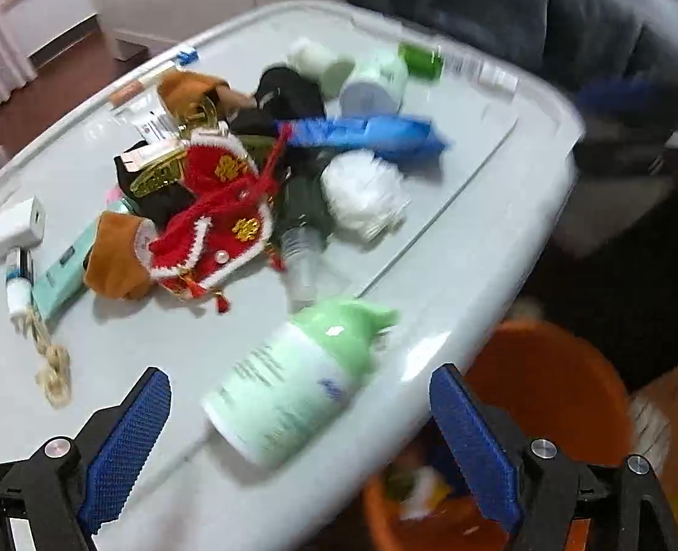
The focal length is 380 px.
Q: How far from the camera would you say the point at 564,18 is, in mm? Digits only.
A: 277
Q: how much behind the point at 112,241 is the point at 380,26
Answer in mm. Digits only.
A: 190
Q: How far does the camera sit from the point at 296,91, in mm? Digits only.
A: 267
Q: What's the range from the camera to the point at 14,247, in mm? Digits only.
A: 222
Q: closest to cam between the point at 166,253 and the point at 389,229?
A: point at 166,253
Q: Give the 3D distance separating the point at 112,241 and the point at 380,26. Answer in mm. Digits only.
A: 385
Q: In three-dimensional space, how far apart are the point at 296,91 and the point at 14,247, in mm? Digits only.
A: 264
